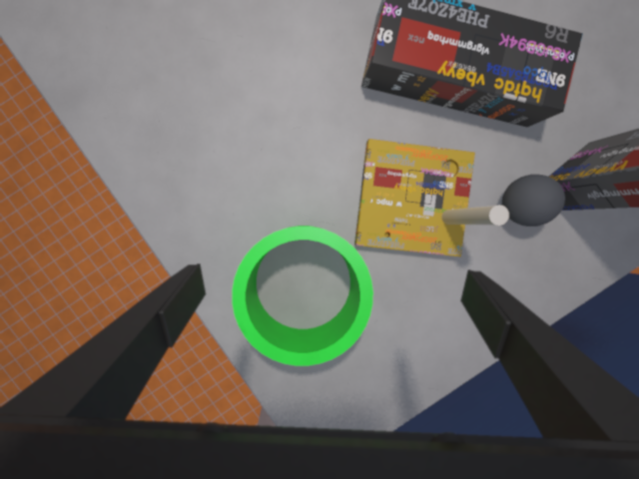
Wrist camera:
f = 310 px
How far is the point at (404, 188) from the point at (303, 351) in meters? 0.14
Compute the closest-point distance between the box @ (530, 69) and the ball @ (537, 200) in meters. 0.04
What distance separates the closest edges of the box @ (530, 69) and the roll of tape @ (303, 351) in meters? 0.12
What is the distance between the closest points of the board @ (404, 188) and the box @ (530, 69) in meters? 0.03
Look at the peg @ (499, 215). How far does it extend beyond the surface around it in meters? 0.06
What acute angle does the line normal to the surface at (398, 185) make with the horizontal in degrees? 90
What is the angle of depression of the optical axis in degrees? 86
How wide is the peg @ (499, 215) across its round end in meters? 0.01
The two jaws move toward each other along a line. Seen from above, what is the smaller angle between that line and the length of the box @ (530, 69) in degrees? 11
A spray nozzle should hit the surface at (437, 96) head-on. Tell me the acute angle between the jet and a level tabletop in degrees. 0
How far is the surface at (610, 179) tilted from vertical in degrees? 0
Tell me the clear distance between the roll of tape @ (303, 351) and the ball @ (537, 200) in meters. 0.12
